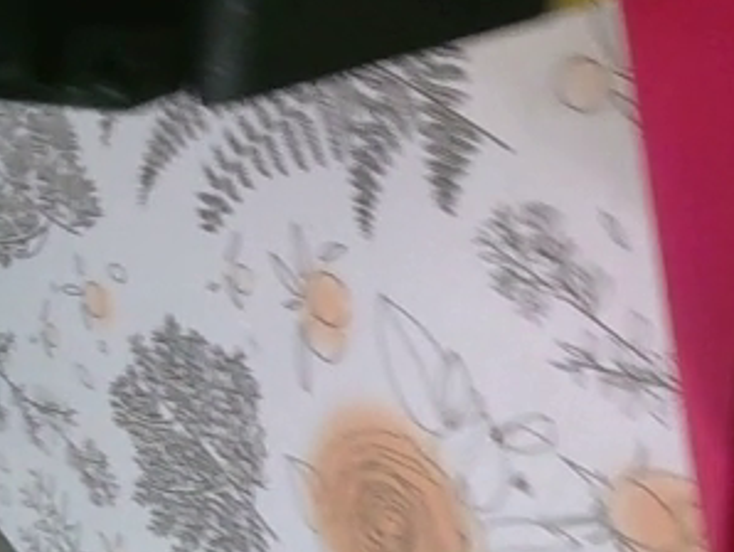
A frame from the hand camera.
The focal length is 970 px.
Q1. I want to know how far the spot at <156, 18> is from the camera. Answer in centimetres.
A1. 9.3

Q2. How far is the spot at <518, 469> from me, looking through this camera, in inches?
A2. 6.2

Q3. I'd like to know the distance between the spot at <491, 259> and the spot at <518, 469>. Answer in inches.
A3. 1.4

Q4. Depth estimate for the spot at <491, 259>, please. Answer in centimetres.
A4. 15.5

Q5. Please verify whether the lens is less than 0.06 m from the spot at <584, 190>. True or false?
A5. False

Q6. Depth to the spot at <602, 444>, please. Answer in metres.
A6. 0.147

